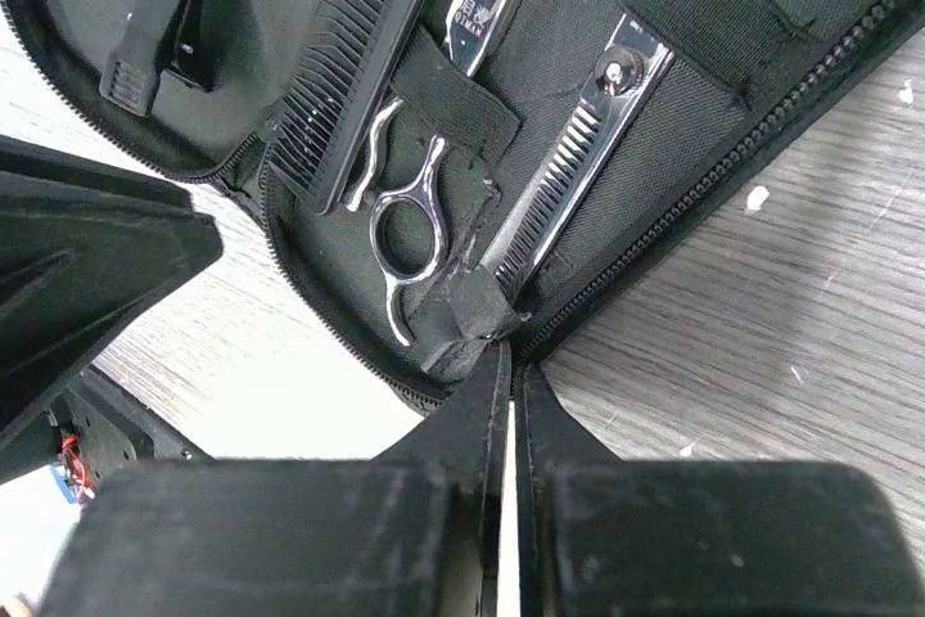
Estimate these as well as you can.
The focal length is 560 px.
State the distance between the gripper fingertips and the long black comb at pixel column 357, row 32. In cm, please. Tell me briefly.
Answer:
That's about 9.4 centimetres.
How deep is the black clip at pixel column 157, row 48 relative to the fingertips, in the gripper's pointing direction in cm? Tell me briefly.
Answer:
Approximately 7.0 centimetres.
Identify whether the black clip at pixel column 157, row 48 is left or right of the gripper in the image. Tell me briefly.
Answer:
Left, I think.
